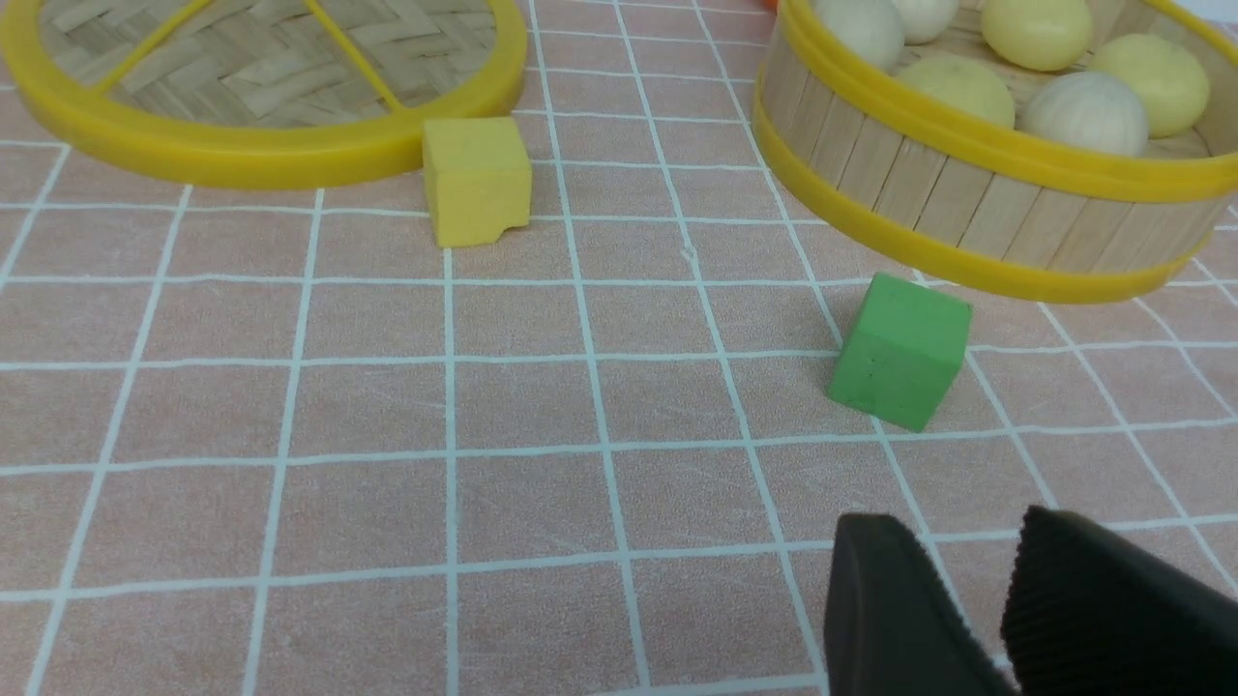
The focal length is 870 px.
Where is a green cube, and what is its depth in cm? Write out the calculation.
Pixel: (900, 361)
Edges: (878, 417), (929, 289)
Span in pixels = sqrt((929 - 878)^2 + (417 - 289)^2) = 138 px
Actual span ≈ 5.0 cm
Distance from the camera = focal length * actual span / span in pixels = 870 * 5.0 / 138 = 31.5 cm
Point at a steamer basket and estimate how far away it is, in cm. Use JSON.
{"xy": [1042, 220], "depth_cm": 35.7}
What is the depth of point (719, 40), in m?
0.525
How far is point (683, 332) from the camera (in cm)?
34.5
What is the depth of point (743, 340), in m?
0.347
